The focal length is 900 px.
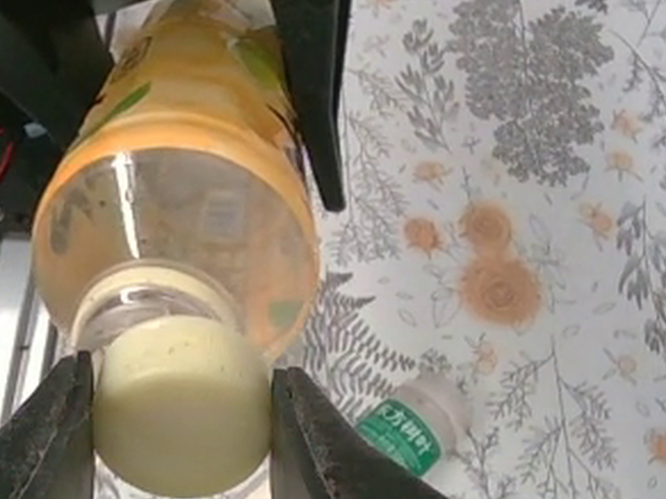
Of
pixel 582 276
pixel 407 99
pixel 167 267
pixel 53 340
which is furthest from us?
pixel 407 99

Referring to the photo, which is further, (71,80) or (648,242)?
(648,242)

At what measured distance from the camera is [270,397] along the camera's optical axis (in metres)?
0.140

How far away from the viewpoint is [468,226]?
0.558 m

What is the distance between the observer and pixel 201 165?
0.172 meters

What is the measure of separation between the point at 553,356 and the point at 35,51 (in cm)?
37.7

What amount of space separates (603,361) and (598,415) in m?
0.032

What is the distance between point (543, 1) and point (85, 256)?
0.540 m

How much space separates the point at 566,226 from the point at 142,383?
463 mm

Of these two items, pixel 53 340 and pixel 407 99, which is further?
pixel 407 99

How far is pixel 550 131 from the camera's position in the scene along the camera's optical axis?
1.952 ft

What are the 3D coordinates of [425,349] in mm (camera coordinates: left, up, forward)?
(-50, -57, 518)

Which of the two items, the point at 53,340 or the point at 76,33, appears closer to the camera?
the point at 76,33

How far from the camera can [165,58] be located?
214 millimetres

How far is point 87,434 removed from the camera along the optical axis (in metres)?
0.119

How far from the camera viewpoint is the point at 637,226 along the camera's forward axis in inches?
22.28

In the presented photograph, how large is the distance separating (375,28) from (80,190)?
483mm

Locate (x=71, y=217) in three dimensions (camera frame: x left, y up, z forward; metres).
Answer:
(0.052, 0.006, 0.172)

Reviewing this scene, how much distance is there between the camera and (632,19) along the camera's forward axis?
2.111 ft

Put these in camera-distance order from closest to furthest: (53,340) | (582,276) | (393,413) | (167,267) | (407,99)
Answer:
(167,267) < (393,413) < (53,340) < (582,276) < (407,99)

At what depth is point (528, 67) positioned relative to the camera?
0.618m

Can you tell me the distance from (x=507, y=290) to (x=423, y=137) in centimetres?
11.4

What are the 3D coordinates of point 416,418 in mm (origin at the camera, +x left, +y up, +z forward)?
(-40, -84, 455)
